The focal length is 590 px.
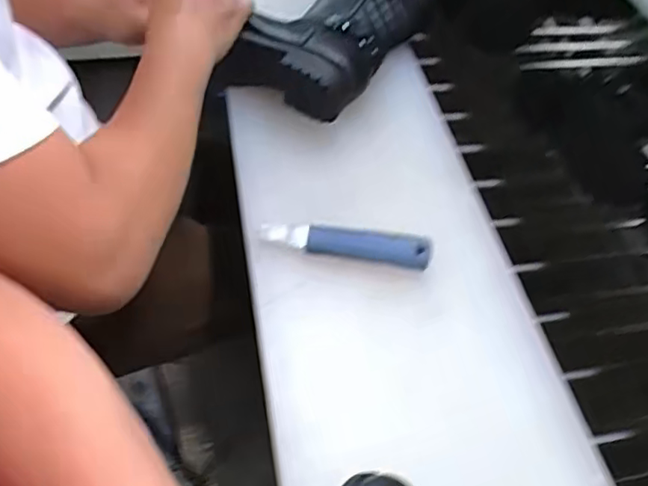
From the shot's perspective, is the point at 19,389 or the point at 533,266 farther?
the point at 533,266

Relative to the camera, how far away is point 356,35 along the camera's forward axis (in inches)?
26.96

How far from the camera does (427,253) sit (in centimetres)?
53.4

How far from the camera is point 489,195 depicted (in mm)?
699

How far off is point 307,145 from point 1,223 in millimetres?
340

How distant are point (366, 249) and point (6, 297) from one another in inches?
11.58

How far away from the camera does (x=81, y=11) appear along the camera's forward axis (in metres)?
0.788

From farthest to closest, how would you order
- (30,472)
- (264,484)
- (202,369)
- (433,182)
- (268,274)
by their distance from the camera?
1. (202,369)
2. (264,484)
3. (433,182)
4. (268,274)
5. (30,472)

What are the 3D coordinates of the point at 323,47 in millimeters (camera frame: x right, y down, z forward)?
(0, -212, 640)

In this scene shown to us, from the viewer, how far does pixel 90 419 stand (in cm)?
32.8

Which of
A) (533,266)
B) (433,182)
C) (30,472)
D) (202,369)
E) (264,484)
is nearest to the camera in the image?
(30,472)

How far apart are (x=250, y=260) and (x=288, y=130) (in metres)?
0.178

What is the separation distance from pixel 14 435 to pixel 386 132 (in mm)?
494

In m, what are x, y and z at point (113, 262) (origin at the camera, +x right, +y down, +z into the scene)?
(-0.139, 0.013, 0.399)

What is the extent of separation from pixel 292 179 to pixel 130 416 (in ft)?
1.344

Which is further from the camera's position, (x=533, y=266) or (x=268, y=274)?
(x=533, y=266)

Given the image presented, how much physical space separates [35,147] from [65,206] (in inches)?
1.56

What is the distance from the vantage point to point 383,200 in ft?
2.351

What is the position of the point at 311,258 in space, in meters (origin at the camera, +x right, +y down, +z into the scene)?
(-0.011, 0.014, 0.536)

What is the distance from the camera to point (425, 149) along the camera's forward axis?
2.271 ft

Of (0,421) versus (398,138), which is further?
(398,138)

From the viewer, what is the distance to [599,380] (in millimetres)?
556

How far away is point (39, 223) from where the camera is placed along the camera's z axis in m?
0.382
